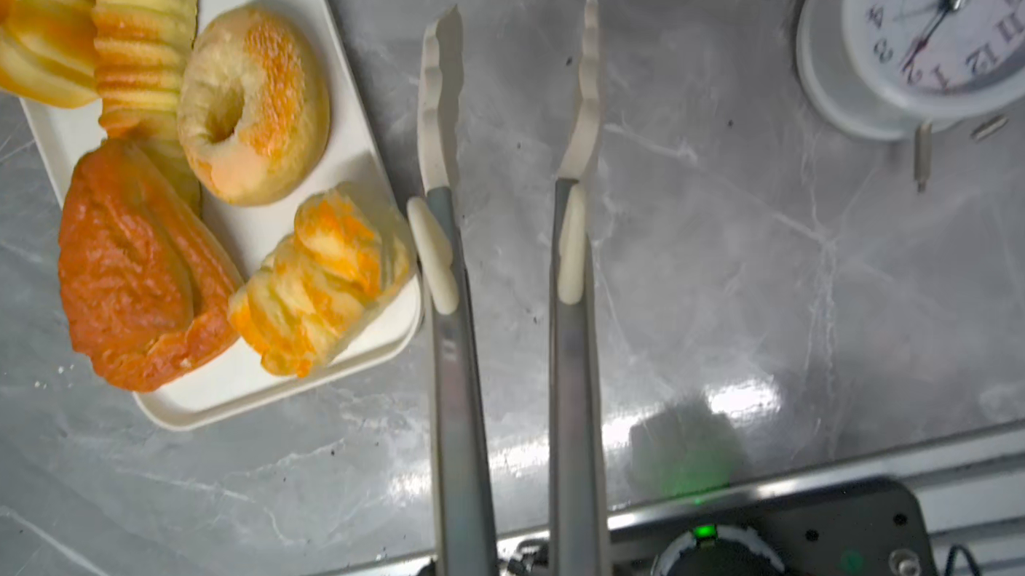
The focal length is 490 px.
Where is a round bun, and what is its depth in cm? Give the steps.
Position in the image: (255, 99)
Endpoints: (179, 106), (329, 106)
Span in pixels = 329 - 179 = 150 px
True span ≈ 8.0 cm
Distance = focal length * true span / span in pixels = 490 * 8.0 / 150 = 26.1 cm
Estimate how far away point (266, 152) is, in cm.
25.3
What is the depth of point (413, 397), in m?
0.296
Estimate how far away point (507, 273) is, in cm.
27.3
